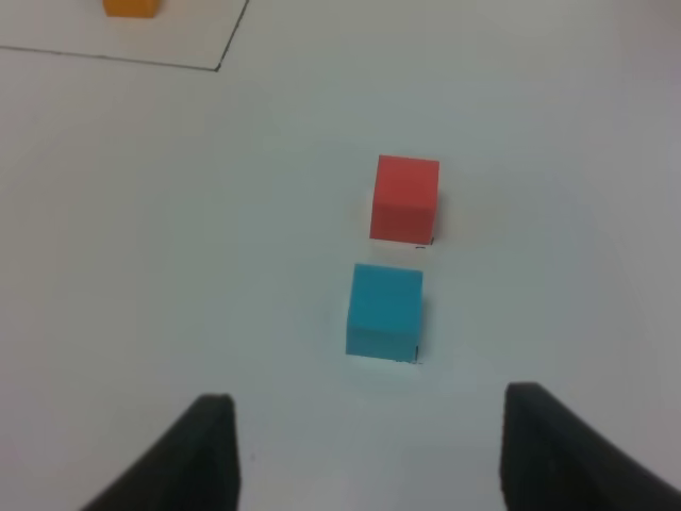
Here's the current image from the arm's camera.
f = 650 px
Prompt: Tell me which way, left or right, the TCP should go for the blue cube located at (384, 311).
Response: right

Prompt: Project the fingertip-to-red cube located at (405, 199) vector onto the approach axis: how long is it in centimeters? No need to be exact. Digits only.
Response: 29

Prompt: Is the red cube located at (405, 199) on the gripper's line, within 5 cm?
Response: Nope

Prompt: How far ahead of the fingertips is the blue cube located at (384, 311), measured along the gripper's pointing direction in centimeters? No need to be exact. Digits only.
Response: 23

